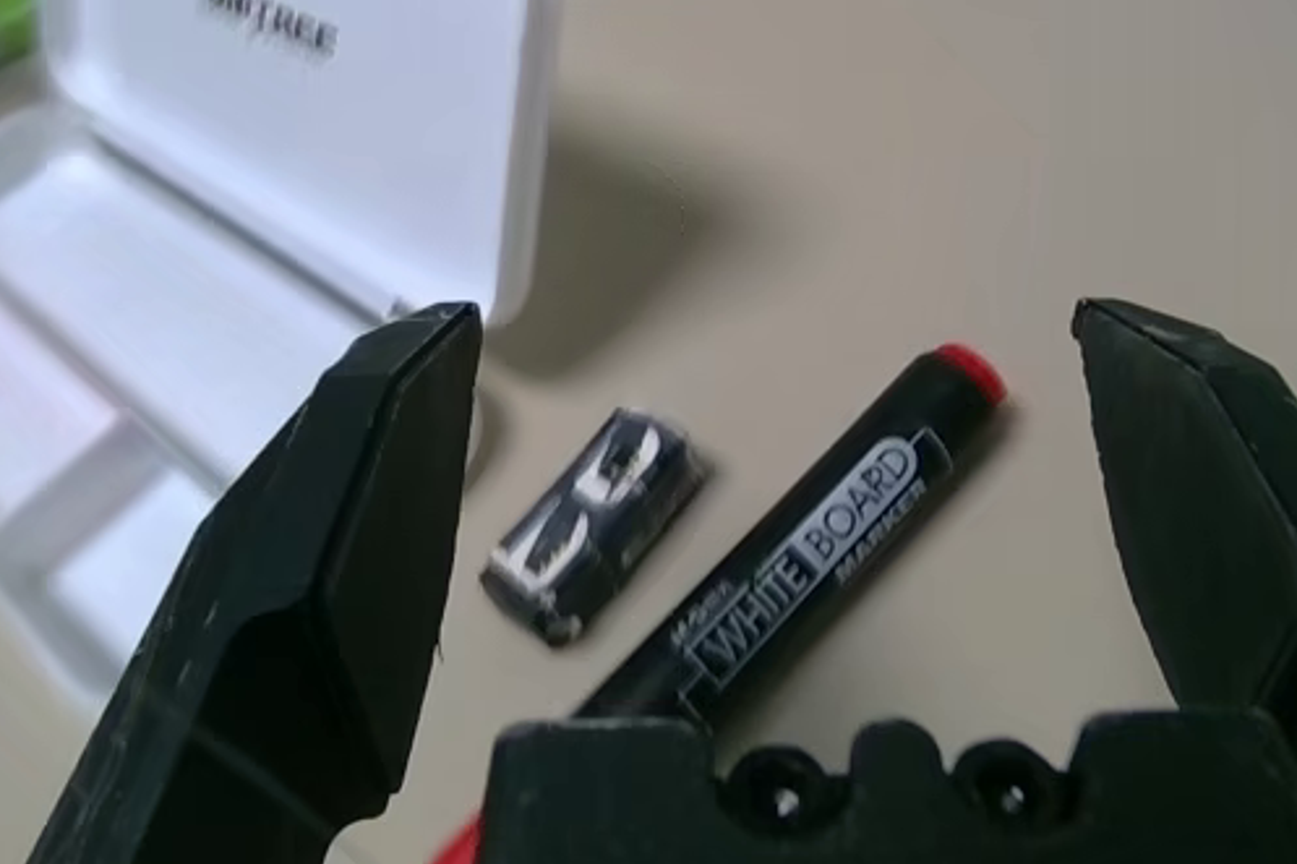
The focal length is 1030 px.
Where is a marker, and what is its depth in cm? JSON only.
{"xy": [794, 570], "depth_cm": 16.1}
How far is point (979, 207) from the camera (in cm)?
23.1
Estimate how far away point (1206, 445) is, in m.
0.092
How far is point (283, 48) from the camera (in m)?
0.254
